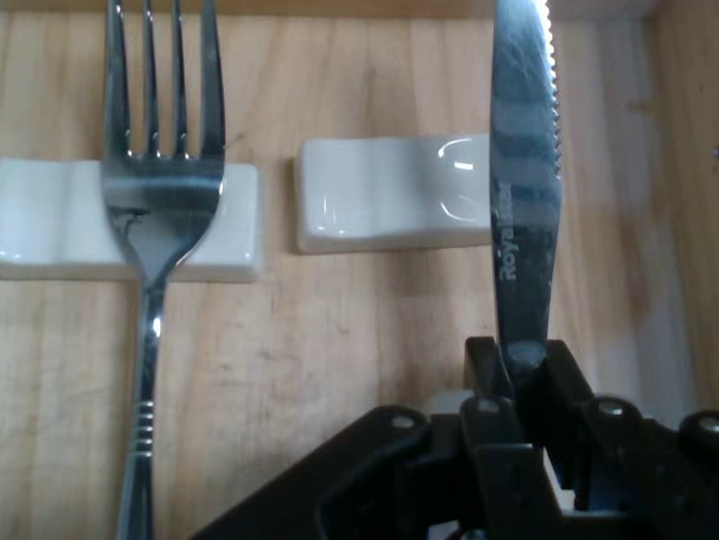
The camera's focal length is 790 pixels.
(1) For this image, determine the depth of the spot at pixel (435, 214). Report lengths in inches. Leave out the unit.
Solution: 9.3
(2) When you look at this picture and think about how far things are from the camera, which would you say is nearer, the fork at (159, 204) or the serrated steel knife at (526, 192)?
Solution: serrated steel knife
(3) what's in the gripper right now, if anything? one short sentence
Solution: The gripper is holding a serrated metal knife, blade pointing up in the image.
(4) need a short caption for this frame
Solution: Robot gripper working with cutlery
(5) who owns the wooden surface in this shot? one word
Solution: Unknown
